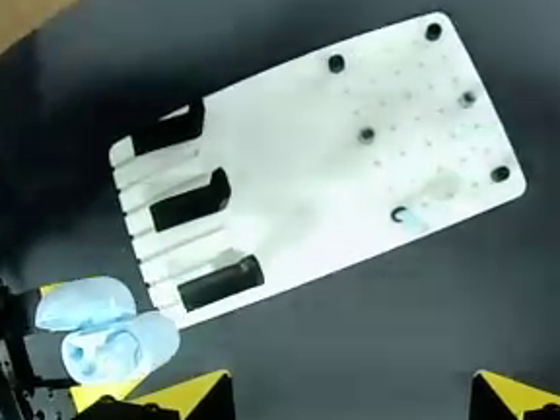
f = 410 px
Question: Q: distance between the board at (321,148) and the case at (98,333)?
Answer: About 20.2 centimeters.

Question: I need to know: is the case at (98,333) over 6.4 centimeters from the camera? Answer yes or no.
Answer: Yes.

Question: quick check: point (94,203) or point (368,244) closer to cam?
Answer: Point (368,244).

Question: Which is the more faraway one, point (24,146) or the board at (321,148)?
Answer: Point (24,146).

